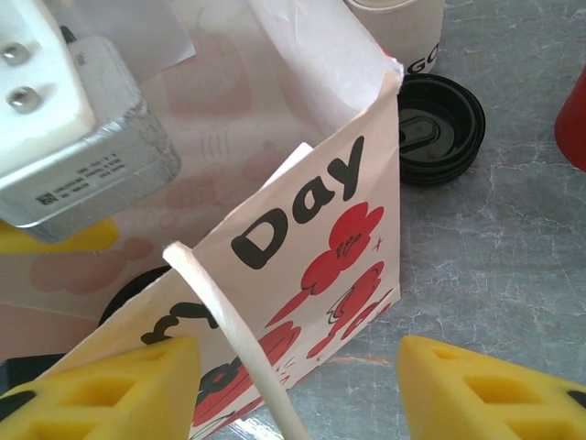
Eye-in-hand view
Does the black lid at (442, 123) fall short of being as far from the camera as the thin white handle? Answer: no
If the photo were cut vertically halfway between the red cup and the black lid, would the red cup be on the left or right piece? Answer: right
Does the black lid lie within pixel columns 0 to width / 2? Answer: no
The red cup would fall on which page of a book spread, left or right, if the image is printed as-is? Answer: right
